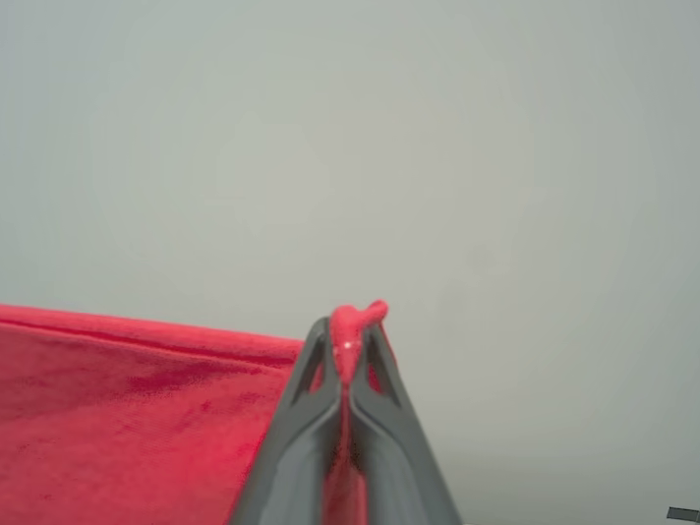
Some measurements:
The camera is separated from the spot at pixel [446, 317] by 25 in.
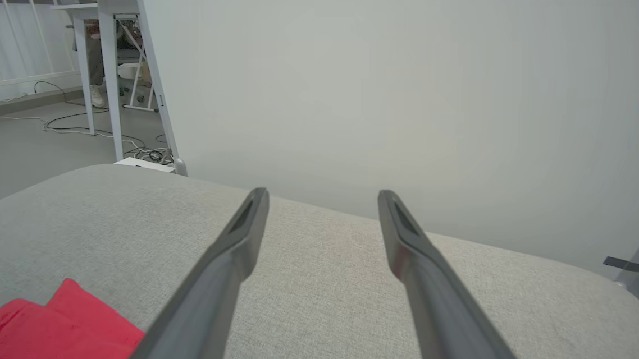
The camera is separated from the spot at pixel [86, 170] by 23 in.
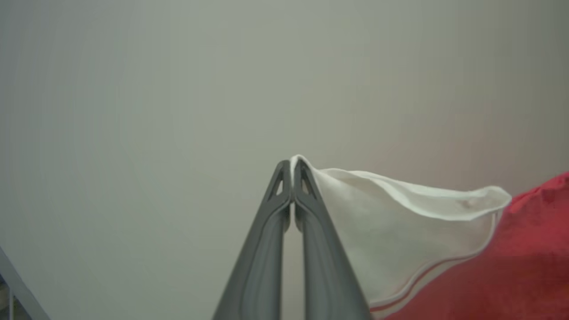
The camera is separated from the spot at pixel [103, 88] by 12 in.
